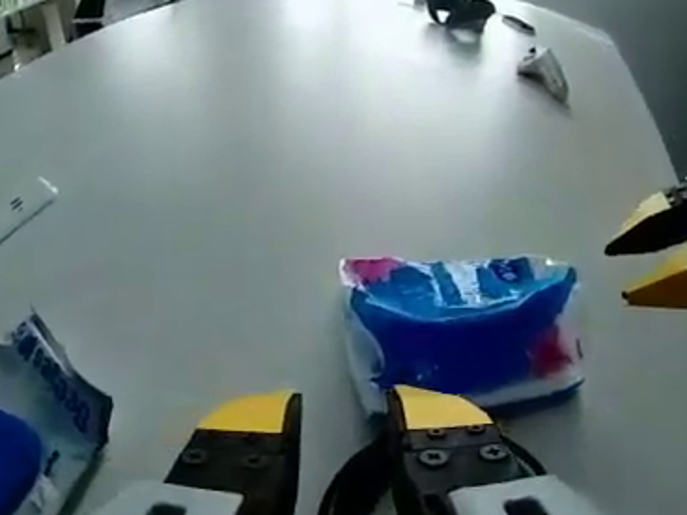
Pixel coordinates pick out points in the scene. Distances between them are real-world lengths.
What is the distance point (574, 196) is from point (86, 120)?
0.545 m

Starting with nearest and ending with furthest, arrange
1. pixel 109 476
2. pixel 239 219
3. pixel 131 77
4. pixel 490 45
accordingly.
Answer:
pixel 109 476
pixel 239 219
pixel 131 77
pixel 490 45

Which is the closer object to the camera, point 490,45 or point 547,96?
point 547,96

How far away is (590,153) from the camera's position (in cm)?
38.2

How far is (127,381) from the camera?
0.624 ft

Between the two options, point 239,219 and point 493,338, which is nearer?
point 493,338

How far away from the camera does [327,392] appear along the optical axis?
7.82 inches

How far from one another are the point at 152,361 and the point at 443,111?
38.4 cm

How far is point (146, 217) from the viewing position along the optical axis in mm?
278

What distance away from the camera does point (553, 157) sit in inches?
14.48

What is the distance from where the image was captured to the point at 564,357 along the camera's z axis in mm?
203

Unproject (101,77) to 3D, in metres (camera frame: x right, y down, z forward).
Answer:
(-0.373, -0.271, 0.478)

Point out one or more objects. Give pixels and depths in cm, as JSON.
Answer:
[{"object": "mouse", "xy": [544, 75], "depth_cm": 49.4}, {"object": "white table", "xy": [256, 140], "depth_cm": 35.4}]

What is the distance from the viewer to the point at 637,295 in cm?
14.8

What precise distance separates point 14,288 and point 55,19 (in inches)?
139.79

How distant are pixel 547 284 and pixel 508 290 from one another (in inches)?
1.54

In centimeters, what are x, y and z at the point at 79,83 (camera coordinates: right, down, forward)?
(-41.3, -26.4, 47.0)

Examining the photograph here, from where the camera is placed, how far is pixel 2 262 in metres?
0.234
